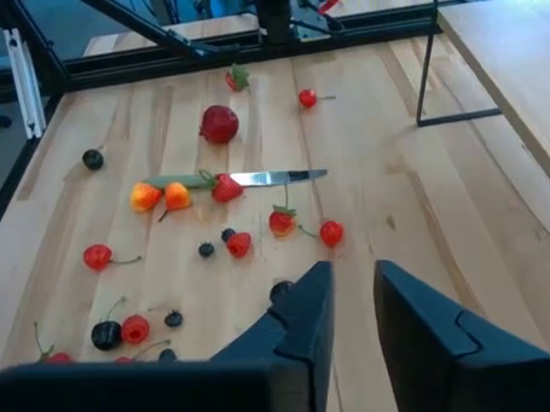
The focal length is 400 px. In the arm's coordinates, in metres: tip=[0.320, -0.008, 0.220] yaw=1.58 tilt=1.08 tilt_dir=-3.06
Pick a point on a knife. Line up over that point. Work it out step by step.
Knife: at (279, 177)
Spot straight below the gripper: below the image
Error right in the image ≈ -0.094 m
Error up in the image ≈ 0.281 m
Image right, in the arm's axes = (cos(yaw), sin(yaw)) = (cos(1.58), sin(1.58)) = (-0.009, 1.000)
Image up, in the arm's axes = (-sin(yaw), cos(yaw)) = (-1.000, -0.009)
Move = error right × image right + error up × image up = -0.094 × (-0.009, 1.000) + 0.281 × (-1.000, -0.009) = (-0.280, -0.097) m
Goal = tip + move = (0.320, -0.008) + (-0.280, -0.097) = (0.040, -0.105) m
Length of the move = √((-0.280)² + (-0.097)²) = 0.296 m
Lined up already (within 0.02 m)? 0.296 ≥ 0.02, so no
